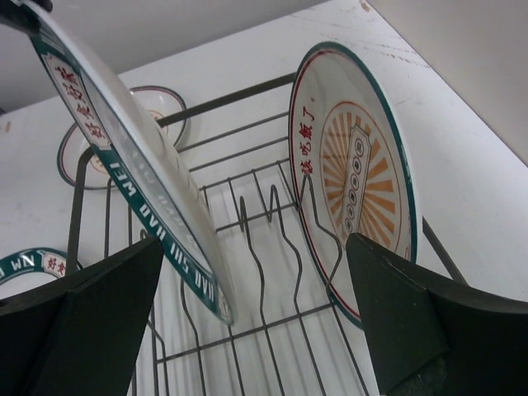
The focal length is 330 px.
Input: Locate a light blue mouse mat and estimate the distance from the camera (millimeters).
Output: I can't tell, because I don't see any light blue mouse mat.
